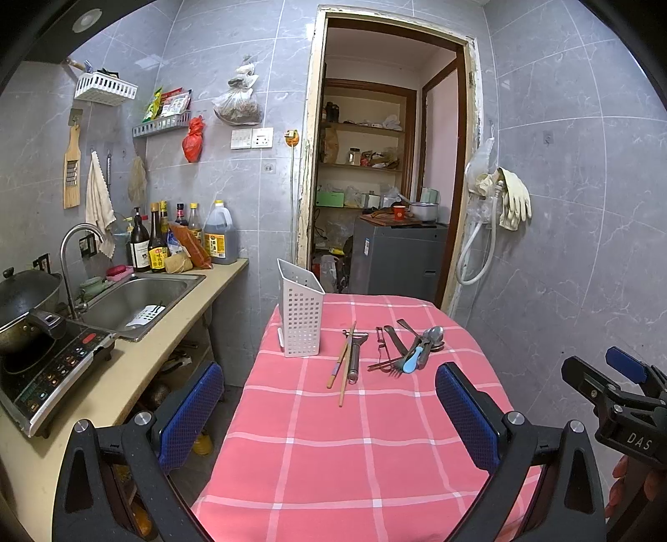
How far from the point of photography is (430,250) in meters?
1.45

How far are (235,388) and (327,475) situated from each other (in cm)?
123.3

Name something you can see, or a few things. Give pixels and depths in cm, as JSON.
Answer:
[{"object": "blue-handled utensil", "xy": [411, 362], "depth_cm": 47.6}, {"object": "white perforated holder", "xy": [300, 319], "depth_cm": 46.3}, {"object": "metal peeler", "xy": [354, 354], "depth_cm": 50.0}, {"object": "desk", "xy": [333, 459], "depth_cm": 27.1}]

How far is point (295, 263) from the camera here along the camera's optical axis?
1.07 meters

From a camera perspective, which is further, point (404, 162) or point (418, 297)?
point (404, 162)

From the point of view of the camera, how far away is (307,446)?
291 millimetres

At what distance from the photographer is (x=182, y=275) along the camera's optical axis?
2.680ft

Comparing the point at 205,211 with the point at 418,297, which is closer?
the point at 205,211

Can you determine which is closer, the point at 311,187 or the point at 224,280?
the point at 224,280

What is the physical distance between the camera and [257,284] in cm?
109.4

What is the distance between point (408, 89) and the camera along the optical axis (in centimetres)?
169.9

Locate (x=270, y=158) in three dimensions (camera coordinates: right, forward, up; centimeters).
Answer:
(-23.0, 89.2, 51.4)

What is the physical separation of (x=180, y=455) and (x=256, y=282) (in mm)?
1064

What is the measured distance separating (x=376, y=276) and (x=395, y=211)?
39.7 cm

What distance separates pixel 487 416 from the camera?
0.07 m

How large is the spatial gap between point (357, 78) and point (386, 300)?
2122mm

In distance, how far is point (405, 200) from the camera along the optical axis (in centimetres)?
152.1

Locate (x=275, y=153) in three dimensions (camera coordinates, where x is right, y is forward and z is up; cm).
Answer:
(-21.2, 88.5, 53.2)
